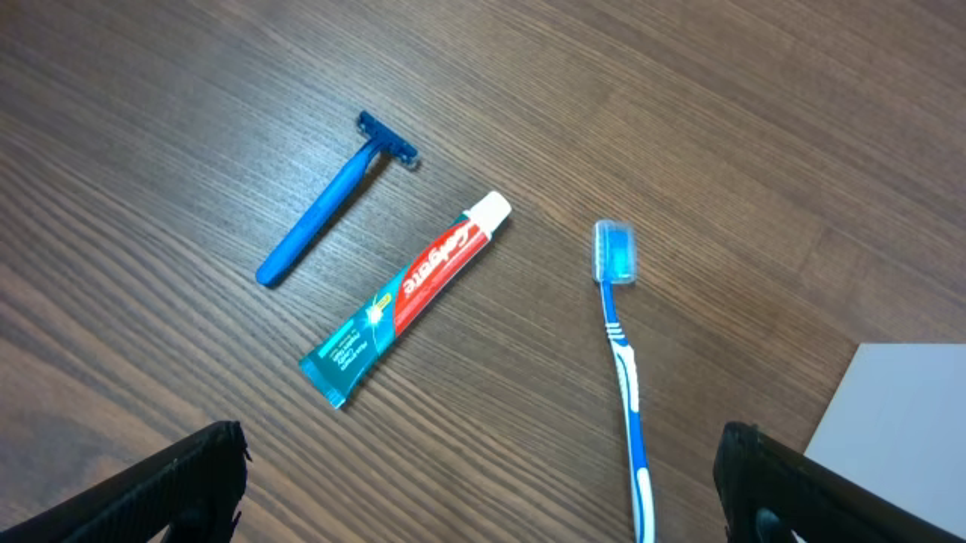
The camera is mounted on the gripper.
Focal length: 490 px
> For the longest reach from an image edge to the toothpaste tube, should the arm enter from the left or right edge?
Right.
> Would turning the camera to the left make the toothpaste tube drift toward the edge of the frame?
No.
